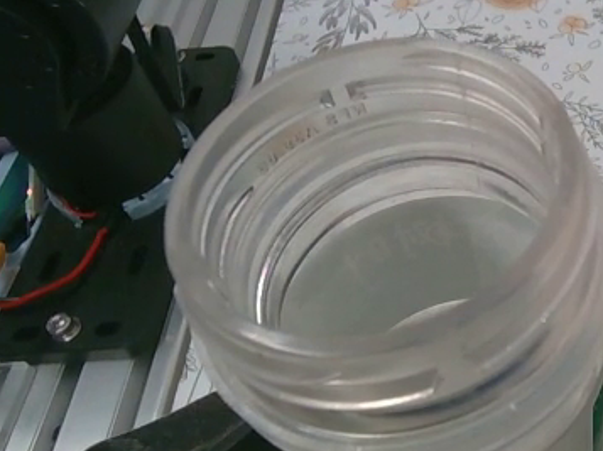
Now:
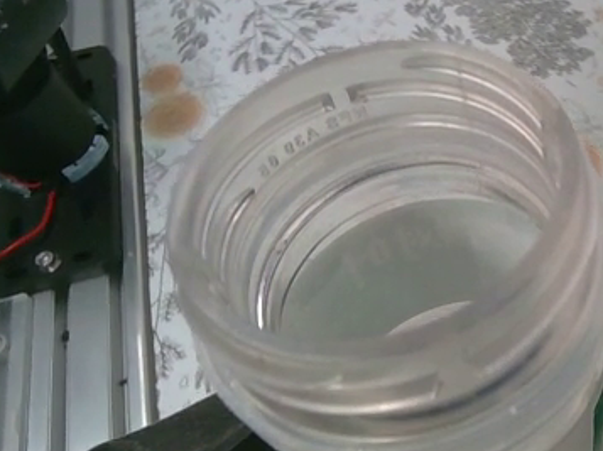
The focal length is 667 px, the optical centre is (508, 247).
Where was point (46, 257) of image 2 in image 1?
[62, 322]
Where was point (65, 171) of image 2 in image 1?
[126, 205]
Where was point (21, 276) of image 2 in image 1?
[30, 338]
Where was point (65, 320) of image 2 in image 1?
[64, 409]
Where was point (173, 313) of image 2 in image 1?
hidden
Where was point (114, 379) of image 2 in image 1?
out of view
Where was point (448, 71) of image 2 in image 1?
moved
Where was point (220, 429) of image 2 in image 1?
on the gripper
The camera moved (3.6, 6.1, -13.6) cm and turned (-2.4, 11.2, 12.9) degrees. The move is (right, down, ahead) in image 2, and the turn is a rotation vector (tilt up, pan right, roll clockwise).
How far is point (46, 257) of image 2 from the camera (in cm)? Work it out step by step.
Same point in image 1: (62, 322)
Lens distortion: small
Corrected for the turn = (62, 322) rotated by (2.4, -11.2, -12.9) degrees = (-120, 434)
Parallax in y = 434 − 257 = 177 px
Pixels from centre = 434 − 247 = 187 px
Depth = (focal length × move down − pixels from centre × move ahead) ÷ parallax = (667 × 6.1 − 187 × (-13.6)) ÷ 177 = (4068.7 − (-2543.2)) ÷ 177 = 6611.9 ÷ 177 = 37.4 cm
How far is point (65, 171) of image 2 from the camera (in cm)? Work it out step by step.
Same point in image 1: (126, 205)
Lens distortion: small
Corrected for the turn = (126, 205) rotated by (2.4, -11.2, -12.9) degrees = (-74, 284)
Parallax in x = -74 − 65 = -139 px
Pixels from centre = -74 − 508 = -582 px
Depth = (focal length × move right − pixels from centre × move ahead) ÷ parallax = (667 × 3.6 − (-582) × (-13.6)) ÷ (-139) = (2401.2 − 7915.2) ÷ (-139) = -5514 ÷ (-139) = 39.7 cm
